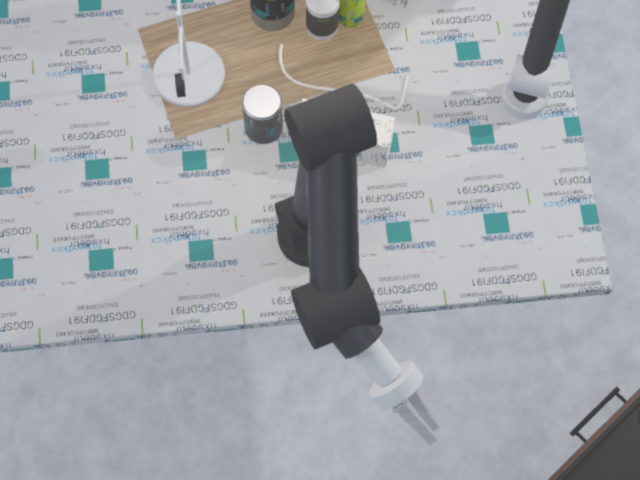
[request] distance pixel (293, 471) and the can at (262, 114)
[reply] around 100 centimeters
[request] Check which of pixel (260, 25) and pixel (293, 471) is farther from the camera.
[reply] pixel (293, 471)
[request] From pixel (191, 90), how far is pixel (453, 448)?
[reply] around 110 centimeters
